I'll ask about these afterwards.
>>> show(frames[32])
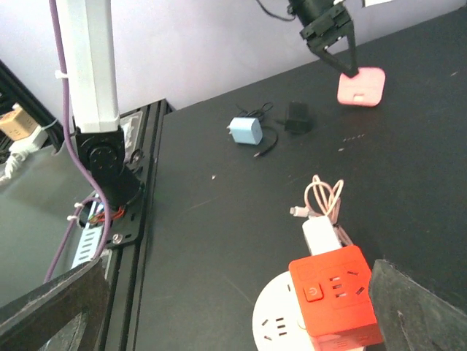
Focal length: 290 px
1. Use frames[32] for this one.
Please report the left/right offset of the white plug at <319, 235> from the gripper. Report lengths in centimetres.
7.6 right
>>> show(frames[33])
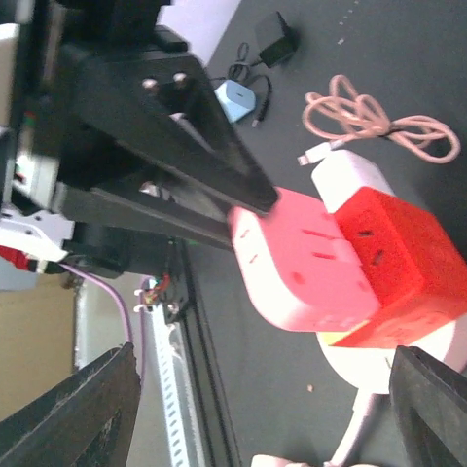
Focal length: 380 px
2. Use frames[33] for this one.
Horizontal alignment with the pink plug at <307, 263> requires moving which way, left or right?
right
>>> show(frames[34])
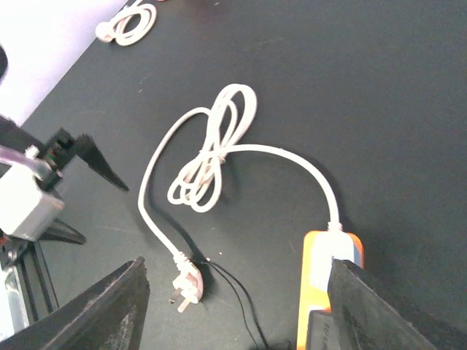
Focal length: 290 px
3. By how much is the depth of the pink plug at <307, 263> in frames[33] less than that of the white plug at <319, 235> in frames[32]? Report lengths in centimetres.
11.3
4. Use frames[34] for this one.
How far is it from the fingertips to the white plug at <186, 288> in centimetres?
24.0
